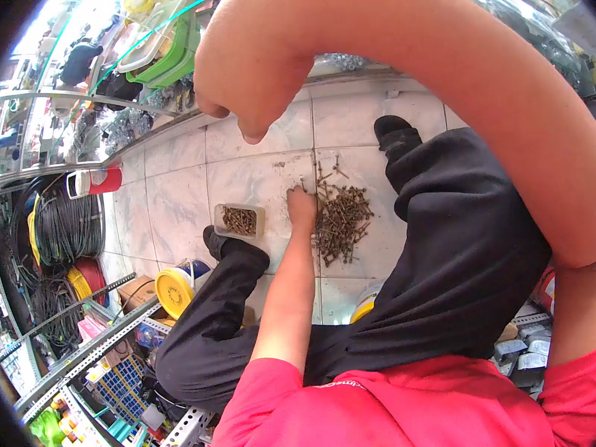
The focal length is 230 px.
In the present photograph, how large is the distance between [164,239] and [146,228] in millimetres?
144

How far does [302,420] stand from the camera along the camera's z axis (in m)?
0.169

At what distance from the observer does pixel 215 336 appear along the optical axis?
397 millimetres

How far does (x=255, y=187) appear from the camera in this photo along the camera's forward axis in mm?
732

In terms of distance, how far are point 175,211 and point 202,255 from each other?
0.735ft

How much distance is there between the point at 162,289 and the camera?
725 mm

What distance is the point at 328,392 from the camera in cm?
20.9

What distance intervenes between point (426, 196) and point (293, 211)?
41.3 cm

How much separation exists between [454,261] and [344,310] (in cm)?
60.8

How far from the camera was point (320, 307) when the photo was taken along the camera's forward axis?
74.1 centimetres

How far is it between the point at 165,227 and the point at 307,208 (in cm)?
70.1

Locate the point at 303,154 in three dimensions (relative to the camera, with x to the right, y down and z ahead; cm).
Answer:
(1.4, -20.6, 66.3)

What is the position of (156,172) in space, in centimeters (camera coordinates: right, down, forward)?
(-63.5, -22.5, 86.2)

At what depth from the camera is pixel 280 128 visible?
0.668 metres

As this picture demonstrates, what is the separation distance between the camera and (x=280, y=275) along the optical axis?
1.401ft

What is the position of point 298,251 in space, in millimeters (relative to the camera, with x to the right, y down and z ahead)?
(1, 58, 480)

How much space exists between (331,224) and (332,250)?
0.080 m

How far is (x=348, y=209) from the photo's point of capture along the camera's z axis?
63.8cm
